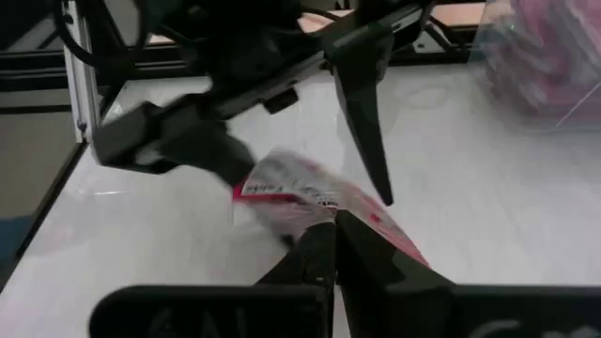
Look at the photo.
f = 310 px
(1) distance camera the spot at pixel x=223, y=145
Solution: About 154 millimetres.
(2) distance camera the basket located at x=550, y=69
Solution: About 263 millimetres.
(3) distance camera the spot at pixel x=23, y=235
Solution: About 253 millimetres.
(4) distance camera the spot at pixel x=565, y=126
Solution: About 299 millimetres.
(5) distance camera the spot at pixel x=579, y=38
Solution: About 234 millimetres.
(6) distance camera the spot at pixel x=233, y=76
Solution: About 145 millimetres.
